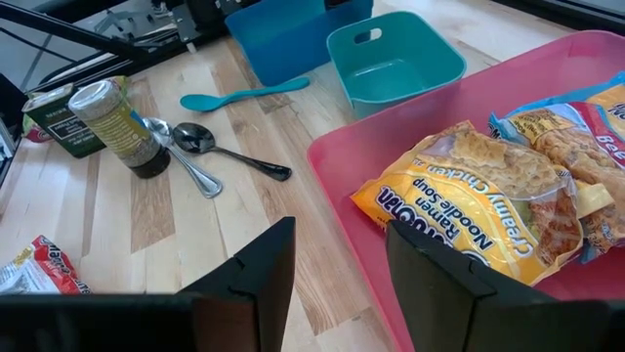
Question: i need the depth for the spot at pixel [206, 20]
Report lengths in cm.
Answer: 56.6 centimetres.

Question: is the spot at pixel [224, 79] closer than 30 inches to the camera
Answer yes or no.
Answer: Yes.

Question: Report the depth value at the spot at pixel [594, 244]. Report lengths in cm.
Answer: 17.6 centimetres.

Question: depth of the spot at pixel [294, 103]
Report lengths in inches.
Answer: 15.7 inches.

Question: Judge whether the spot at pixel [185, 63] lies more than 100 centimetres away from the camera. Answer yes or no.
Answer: No.

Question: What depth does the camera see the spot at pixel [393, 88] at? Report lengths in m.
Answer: 0.367 metres.

